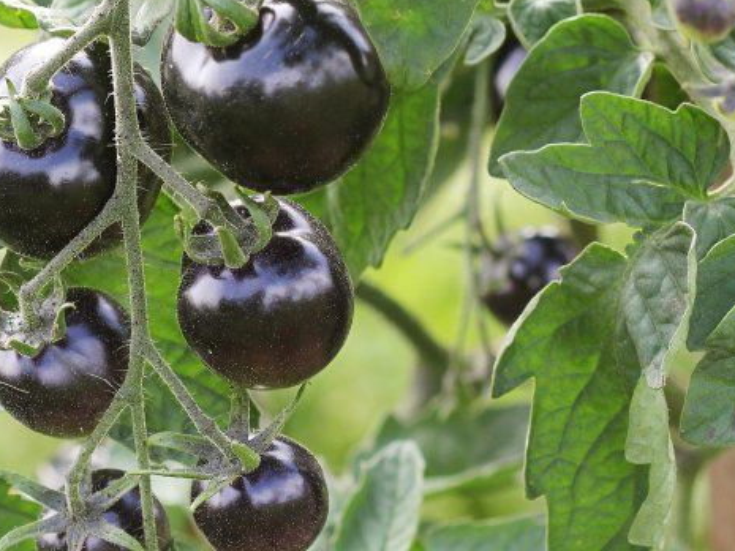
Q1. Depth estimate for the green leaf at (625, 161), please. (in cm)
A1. 52.7 centimetres

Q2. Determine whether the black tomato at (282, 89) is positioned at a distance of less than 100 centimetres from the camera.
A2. yes

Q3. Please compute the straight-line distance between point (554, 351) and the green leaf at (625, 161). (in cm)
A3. 4.3 centimetres

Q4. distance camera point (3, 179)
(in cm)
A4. 50.1 centimetres

